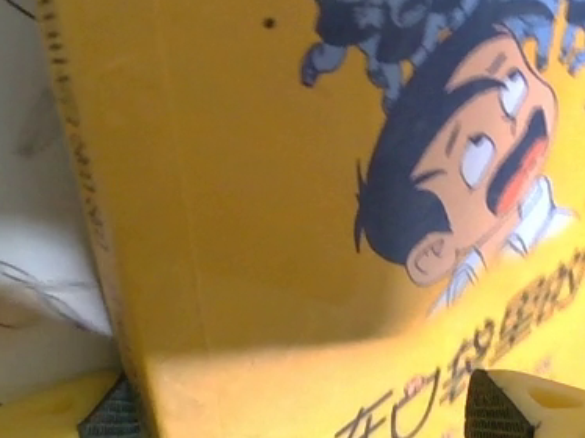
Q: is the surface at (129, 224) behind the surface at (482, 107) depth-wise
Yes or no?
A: no
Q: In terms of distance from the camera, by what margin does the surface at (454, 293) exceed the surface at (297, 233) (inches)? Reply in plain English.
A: Estimated 1.1 inches.
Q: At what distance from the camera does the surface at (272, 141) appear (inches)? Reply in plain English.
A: Close to 2.8 inches.
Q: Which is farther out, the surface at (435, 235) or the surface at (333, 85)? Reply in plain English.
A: Probably the surface at (435, 235).
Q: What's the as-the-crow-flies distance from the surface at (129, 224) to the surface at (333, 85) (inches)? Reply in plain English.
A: Roughly 1.1 inches.
